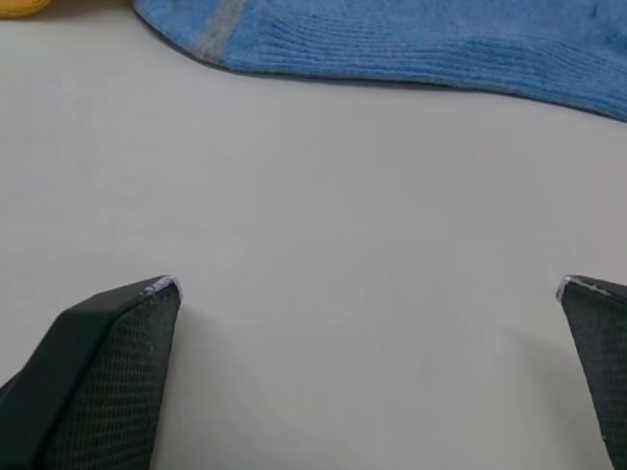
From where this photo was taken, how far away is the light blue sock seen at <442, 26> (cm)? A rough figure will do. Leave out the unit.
20
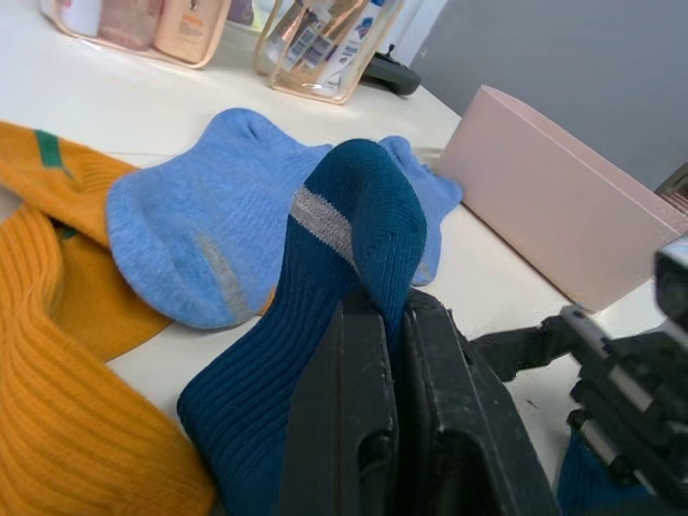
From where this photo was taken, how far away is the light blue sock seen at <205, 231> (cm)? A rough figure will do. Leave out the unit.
19
